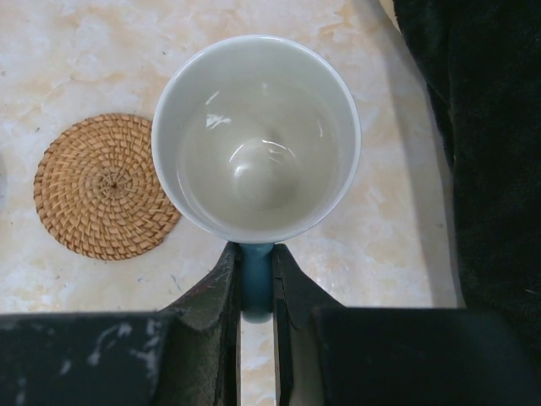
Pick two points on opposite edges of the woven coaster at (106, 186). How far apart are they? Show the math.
Actual span ≈ 10.6 cm
Opposite edges: (79, 121), (123, 258)
Apparent span = √((123 - 79)² + (258 - 121)²) = 144 px
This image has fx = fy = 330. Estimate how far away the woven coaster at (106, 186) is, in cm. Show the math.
Distance from the camera = focal length · actual span / apparent span = 330 · 10.6 / 144 = 24.3 cm
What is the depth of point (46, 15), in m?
0.254
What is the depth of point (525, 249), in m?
0.177
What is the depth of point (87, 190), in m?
0.234
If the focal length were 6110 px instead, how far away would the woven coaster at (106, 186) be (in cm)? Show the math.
Distance from the camera = focal length · actual span / apparent span = 6110 · 10.6 / 144 = 449.8 cm
